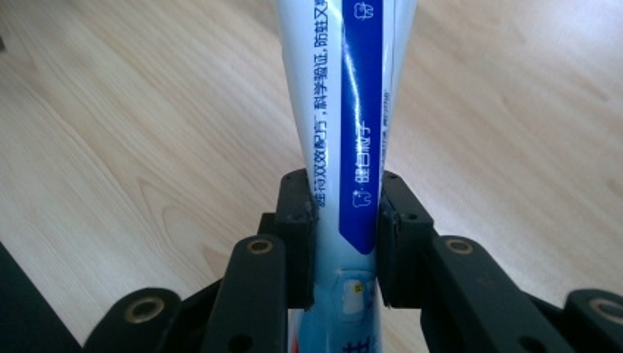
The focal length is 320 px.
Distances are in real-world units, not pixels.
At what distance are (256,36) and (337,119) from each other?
217 mm

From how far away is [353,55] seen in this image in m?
0.074

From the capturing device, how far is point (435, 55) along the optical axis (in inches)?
9.82

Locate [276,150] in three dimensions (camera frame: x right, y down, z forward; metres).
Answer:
(-0.025, -0.020, 0.237)

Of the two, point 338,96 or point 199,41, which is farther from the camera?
point 199,41

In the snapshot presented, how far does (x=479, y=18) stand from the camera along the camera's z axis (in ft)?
0.837

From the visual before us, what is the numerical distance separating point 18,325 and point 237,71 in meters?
0.233

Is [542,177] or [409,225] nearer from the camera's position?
[409,225]

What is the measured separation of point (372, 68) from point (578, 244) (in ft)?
0.749

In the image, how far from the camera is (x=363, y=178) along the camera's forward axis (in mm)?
79

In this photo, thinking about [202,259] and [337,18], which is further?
[202,259]

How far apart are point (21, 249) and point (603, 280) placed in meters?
0.401

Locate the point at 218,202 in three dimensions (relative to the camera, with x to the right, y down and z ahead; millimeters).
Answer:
(-66, 18, 230)

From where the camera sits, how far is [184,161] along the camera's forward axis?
23.9 cm

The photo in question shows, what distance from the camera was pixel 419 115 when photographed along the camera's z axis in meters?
0.239

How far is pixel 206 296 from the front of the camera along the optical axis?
0.066m

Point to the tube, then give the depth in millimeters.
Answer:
(351, 116), 76 millimeters

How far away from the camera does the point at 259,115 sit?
244 millimetres
